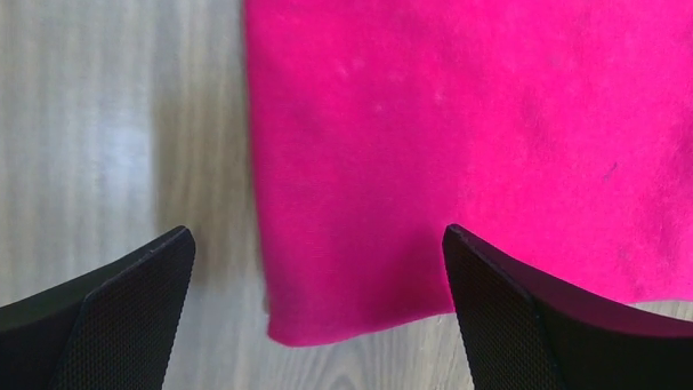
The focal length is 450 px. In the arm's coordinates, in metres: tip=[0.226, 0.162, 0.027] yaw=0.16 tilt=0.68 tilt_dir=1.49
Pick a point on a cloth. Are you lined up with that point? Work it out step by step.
Cloth: pixel (475, 64)
Spot straight below the gripper: (313, 231)
Error right in the picture ≈ 0.056 m
Error up in the picture ≈ 0.055 m
Picture right, in the arm's axes = (cos(yaw), sin(yaw)) = (cos(0.16), sin(0.16)) = (0.987, 0.159)
Picture up, in the arm's axes = (-sin(yaw), cos(yaw)) = (-0.159, 0.987)
Move = error right × picture right + error up × picture up = 0.056 × (0.987, 0.159) + 0.055 × (-0.159, 0.987) = (0.047, 0.063) m
Target = tip + move = (0.226, 0.162) + (0.047, 0.063) = (0.273, 0.225) m
Distance to move = √(0.047² + 0.063²) = 0.079 m
Lined up (within 0.02 m)? 0.079 ≥ 0.02, so no
